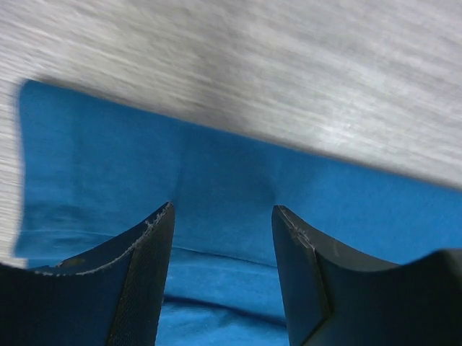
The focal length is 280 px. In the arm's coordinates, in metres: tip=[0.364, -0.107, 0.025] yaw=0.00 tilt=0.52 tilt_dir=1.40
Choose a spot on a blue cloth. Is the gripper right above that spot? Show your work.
Blue cloth: at (105, 161)
Spot straight below the gripper: (223, 200)
Offset right in the image: about -0.060 m
Offset up in the image: about 0.025 m
Image right, in the arm's axes = (cos(yaw), sin(yaw)) = (cos(0.00), sin(0.00)) = (1.000, 0.000)
Image up, in the arm's axes = (-sin(yaw), cos(yaw)) = (0.000, 1.000)
Move = offset right * image right + offset up * image up = -0.060 * (1.000, 0.000) + 0.025 * (0.000, 1.000) = (-0.060, 0.025) m
Target = tip + move = (0.364, -0.107) + (-0.060, 0.025) = (0.304, -0.082) m
Distance to move = sqrt((-0.060)^2 + 0.025^2) = 0.065 m
Lined up (within 0.02 m)? 0.065 >= 0.02, so no
